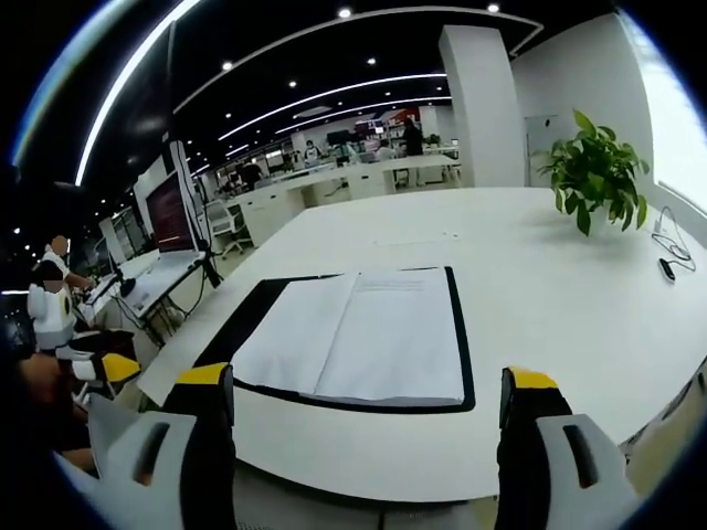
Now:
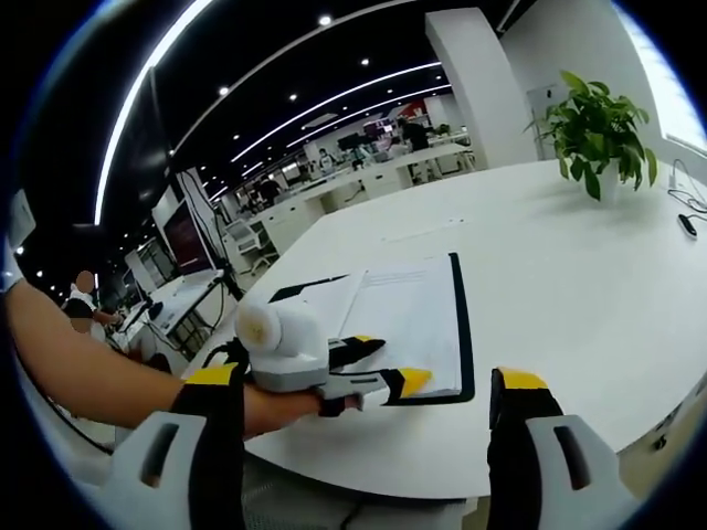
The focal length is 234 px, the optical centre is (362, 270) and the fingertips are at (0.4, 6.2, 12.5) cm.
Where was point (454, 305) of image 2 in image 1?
[451, 318]
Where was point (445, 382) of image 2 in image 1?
[447, 392]
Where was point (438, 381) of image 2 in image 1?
[439, 391]
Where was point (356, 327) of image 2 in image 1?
[351, 331]
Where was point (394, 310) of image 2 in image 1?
[392, 318]
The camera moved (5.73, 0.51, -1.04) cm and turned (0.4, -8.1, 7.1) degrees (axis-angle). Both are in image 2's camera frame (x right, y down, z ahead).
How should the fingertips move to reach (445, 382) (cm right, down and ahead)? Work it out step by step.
Match in image 1: (447, 392)
Lens distortion: too large to triangulate
Depth ~ 22.6 cm
Right of the camera ~ 9.2 cm
Down from the camera ~ 12.4 cm
From the fingertips = (right, down, depth) - fingertips = (9.2, 12.4, 22.6) - (0.4, 6.2, 12.5) = (8.8, 6.2, 10.1) cm
Would closing now pinch that exact spot? no
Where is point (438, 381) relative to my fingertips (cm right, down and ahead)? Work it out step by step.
Match in image 1: (439, 391)
Lens distortion: too large to triangulate
Depth ~ 23.2 cm
Right of the camera ~ 8.4 cm
Down from the camera ~ 12.4 cm
From the fingertips = (right, down, depth) - fingertips = (8.4, 12.4, 23.2) - (0.4, 6.2, 12.5) = (8.0, 6.2, 10.7) cm
Would closing now pinch that exact spot? no
